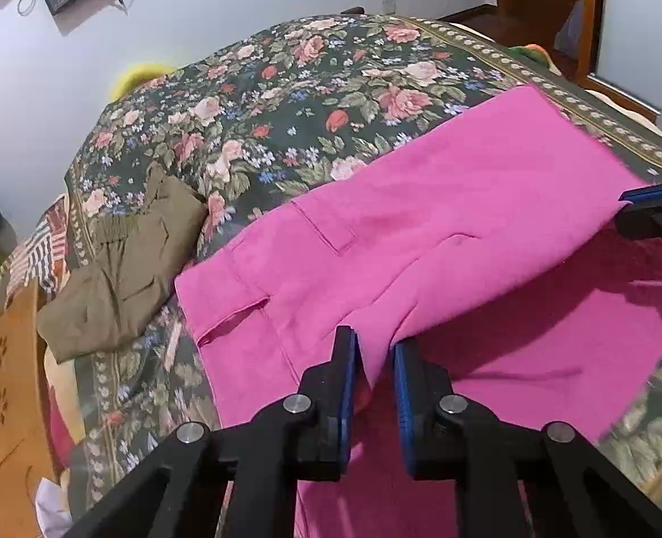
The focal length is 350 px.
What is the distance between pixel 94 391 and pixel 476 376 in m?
0.400

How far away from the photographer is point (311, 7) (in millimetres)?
1292

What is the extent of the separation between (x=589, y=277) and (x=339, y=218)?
151 mm

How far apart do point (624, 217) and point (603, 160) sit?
125mm

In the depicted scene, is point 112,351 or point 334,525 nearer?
point 334,525

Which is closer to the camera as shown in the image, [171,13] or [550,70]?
[550,70]

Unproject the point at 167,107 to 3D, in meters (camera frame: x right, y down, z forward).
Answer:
(-0.311, -0.287, 0.544)

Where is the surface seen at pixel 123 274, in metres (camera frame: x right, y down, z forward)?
(-0.290, 0.011, 0.424)

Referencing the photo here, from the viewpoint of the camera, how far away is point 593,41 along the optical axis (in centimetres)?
82.9

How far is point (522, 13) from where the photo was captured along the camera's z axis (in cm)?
148.5

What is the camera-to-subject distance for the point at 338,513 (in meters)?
0.116

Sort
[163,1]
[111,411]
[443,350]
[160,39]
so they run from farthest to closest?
[160,39], [163,1], [111,411], [443,350]

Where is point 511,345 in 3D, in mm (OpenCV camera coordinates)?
(86, 38, 151)

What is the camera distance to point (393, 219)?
19.9 centimetres

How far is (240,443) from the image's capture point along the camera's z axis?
0.240 feet

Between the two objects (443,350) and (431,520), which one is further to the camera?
(443,350)

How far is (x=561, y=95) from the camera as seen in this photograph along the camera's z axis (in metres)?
0.314

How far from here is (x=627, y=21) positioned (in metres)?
0.647

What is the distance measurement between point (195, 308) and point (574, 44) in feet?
6.081

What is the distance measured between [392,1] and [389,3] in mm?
20

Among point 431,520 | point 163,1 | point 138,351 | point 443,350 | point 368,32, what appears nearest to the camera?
point 431,520

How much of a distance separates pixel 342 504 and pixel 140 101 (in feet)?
2.441

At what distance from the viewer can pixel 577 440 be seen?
5.6 centimetres
